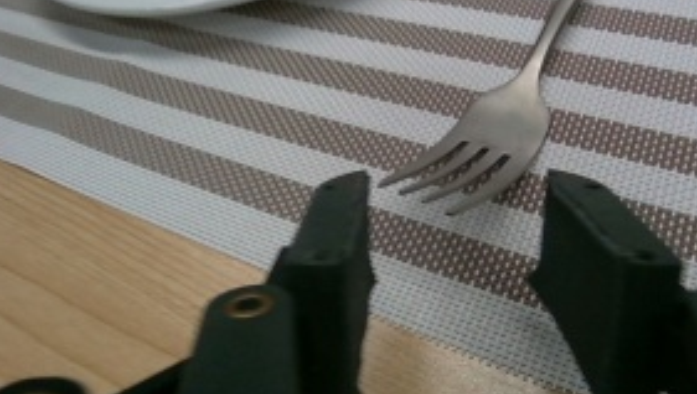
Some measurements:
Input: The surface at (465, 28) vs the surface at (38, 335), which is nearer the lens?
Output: the surface at (38, 335)
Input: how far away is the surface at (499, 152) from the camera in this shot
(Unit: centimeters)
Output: 13.7 centimetres
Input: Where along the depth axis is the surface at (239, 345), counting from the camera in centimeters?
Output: 6.3 centimetres
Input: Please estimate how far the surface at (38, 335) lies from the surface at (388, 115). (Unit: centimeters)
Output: 10.7 centimetres
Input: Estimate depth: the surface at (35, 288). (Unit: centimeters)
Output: 15.5 centimetres
